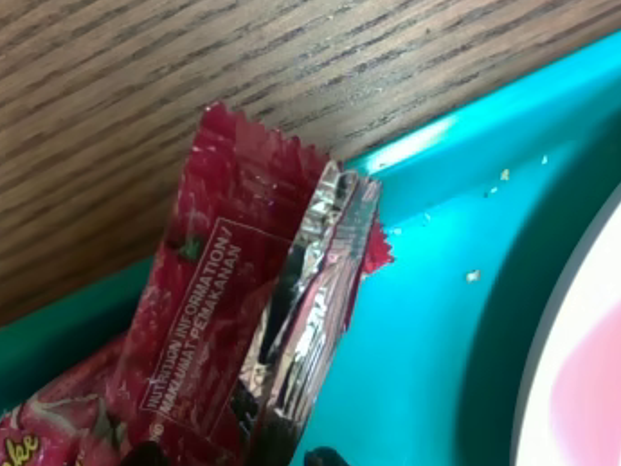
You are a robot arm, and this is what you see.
**Camera distance of point [326, 384]?
(A) 18 cm
(B) 12 cm**
(B)

**I'd like to know the distance between point [594, 393] and point [411, 71].
(A) 13 cm
(B) 7 cm
(C) 48 cm
(D) 25 cm**
(B)

**What's the distance from my viewpoint to point [402, 224]?
(A) 26 cm
(B) 2 cm
(C) 5 cm
(D) 12 cm**
(D)

**What's the distance from my viewpoint to point [189, 132]?
(A) 11 cm
(B) 24 cm
(C) 5 cm**
(A)

**Tell me how far into the scene point [594, 393] sits, measured from the camera.
(A) 23 cm
(B) 6 cm
(C) 3 cm
(D) 11 cm**
(D)

**Depth reading at point [411, 71]?
(A) 6 cm
(B) 12 cm
(C) 3 cm
(D) 23 cm**
(B)

**How far apart are point [567, 326] and point [326, 384] in real space, point to point?
(A) 8 cm
(B) 5 cm**
(B)

**Tell me how far it is between point [533, 445] and point [402, 224].
(A) 2 cm
(B) 1 cm
(C) 5 cm
(D) 10 cm**
(C)

